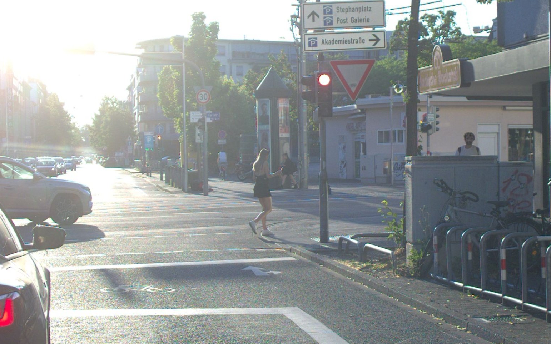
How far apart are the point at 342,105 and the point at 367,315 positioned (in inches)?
2244

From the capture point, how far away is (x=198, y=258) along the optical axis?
19241 mm

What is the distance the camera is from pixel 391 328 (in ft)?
37.1

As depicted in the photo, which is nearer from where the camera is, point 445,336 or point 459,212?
point 445,336

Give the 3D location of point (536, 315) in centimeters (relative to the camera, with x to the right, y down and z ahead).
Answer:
(246, 135, 1153)

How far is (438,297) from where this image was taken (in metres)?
13.2

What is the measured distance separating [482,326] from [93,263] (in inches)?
330

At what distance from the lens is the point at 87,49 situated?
47.5 meters

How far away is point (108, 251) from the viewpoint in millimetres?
20748

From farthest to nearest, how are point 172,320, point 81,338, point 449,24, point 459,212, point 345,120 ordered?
point 449,24 > point 345,120 > point 459,212 > point 172,320 > point 81,338

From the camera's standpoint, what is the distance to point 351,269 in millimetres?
16812

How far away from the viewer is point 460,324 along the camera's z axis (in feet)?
37.9

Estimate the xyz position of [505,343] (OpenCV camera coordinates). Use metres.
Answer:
(1.93, 1.44, 10.27)

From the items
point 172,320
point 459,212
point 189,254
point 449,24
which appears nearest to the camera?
point 172,320

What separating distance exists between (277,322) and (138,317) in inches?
54.7

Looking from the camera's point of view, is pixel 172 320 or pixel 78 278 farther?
pixel 78 278

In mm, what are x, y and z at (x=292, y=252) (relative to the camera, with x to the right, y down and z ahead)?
(293, 1351, 20548)

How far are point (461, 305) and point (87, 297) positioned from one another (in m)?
4.17

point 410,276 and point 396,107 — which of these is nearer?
point 410,276

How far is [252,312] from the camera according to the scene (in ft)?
41.1

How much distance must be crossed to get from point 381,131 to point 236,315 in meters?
47.1

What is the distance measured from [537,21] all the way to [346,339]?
15.2 m

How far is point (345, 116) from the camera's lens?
227 feet
